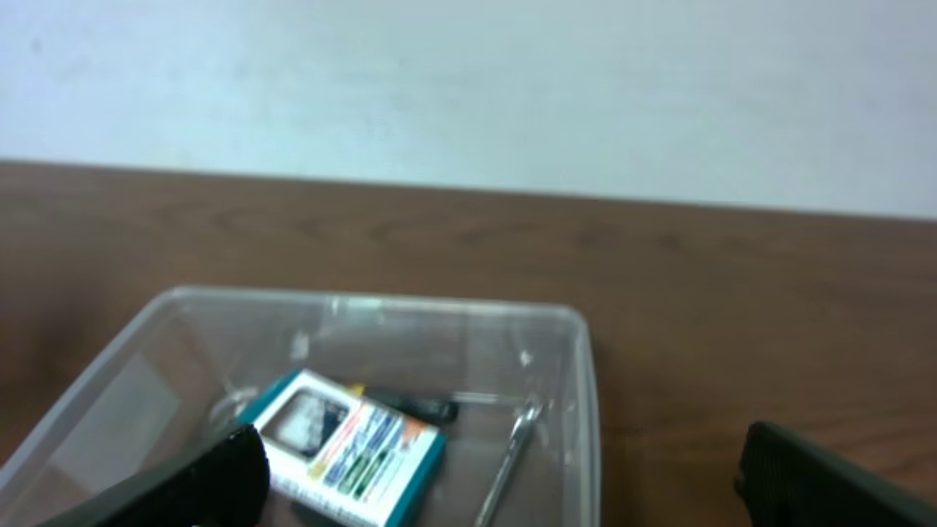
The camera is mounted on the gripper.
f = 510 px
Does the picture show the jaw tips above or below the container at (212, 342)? below
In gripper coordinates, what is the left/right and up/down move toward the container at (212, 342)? left 21.8 cm, down 13.3 cm
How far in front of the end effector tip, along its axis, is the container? approximately 25.7 cm
